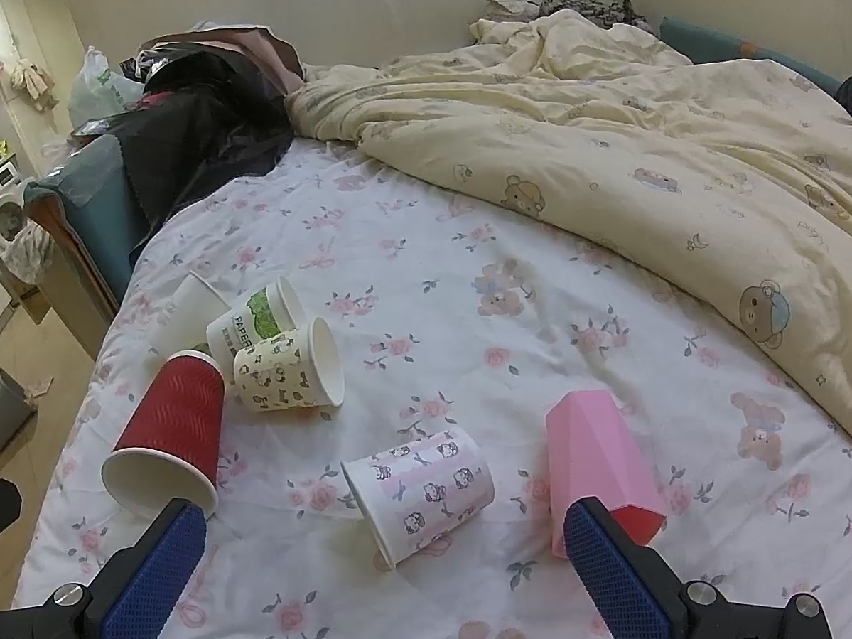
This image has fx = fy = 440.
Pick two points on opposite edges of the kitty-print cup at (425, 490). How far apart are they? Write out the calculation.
Actual size ≈ 5.6 cm
Opposite edges: (403, 444), (446, 533)
Size in pixels = √((446 - 403)² + (533 - 444)²) = 99 px
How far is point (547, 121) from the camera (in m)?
0.584
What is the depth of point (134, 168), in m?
0.570
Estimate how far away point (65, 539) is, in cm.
28.7
